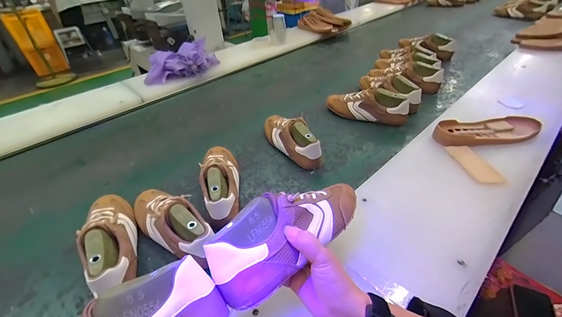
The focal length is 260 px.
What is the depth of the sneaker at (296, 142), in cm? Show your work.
Edges: (276, 115), (313, 169)
True size across the view ≈ 19.0 cm
Apparent size = √((313 − 276)² + (169 − 115)²) = 65 px
Depth = focal length × true size / apparent size = 260 × 19.0 / 65 = 76.0 cm
